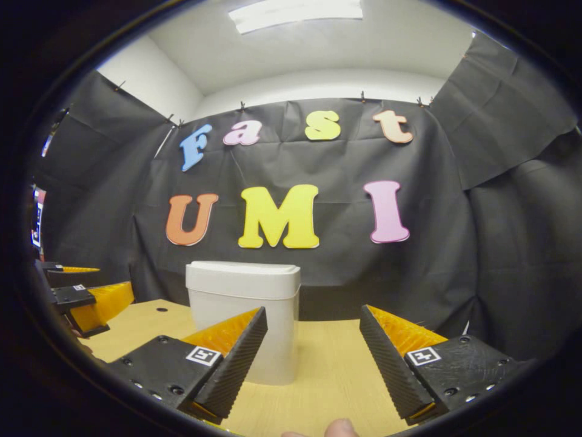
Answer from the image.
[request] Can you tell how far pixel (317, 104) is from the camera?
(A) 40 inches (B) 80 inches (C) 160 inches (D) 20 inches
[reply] A
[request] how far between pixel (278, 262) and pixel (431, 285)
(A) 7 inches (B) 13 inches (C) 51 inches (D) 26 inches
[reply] D
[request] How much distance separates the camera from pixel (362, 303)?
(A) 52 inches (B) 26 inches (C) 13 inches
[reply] B
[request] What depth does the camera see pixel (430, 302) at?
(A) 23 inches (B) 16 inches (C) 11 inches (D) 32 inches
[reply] A
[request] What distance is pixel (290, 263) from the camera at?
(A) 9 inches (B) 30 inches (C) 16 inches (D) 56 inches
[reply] B
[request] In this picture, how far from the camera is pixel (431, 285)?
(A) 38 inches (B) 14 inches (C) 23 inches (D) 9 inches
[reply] C
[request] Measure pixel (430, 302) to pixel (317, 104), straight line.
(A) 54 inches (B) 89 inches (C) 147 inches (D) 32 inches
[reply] A
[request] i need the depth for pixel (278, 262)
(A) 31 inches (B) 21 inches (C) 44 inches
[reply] A
